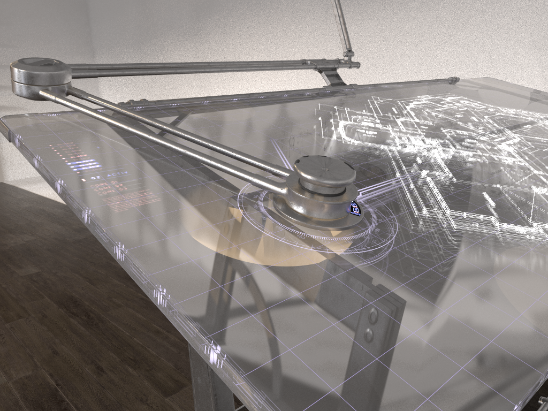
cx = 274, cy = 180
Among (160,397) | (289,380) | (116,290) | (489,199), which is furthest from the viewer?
(116,290)

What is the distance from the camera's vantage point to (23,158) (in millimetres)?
6755

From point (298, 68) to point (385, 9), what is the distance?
7.26 ft

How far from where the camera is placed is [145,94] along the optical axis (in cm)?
628

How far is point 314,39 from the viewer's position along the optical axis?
155 inches

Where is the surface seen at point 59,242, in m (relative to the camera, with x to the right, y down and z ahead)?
(-1.52, 0.44, 3.34)

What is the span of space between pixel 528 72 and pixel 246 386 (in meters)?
2.92

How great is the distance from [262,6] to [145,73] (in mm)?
3448

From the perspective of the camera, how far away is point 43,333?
6.52 feet

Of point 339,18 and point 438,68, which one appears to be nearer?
point 339,18

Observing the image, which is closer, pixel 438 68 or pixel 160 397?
pixel 160 397

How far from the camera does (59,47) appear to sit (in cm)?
695

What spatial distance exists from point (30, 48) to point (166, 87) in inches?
94.3

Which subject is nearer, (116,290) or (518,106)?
(518,106)

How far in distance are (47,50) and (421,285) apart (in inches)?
293

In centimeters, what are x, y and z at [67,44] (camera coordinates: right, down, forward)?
(-306, -202, 702)

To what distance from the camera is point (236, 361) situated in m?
0.43

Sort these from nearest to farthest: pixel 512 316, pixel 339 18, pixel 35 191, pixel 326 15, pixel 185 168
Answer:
pixel 512 316, pixel 185 168, pixel 339 18, pixel 326 15, pixel 35 191

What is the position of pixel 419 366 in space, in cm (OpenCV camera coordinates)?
(14, 18, 45)

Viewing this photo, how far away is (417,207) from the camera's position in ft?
2.56

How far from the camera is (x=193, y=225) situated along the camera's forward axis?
63 centimetres

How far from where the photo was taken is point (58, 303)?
2290 millimetres

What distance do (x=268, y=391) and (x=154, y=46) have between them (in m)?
5.97
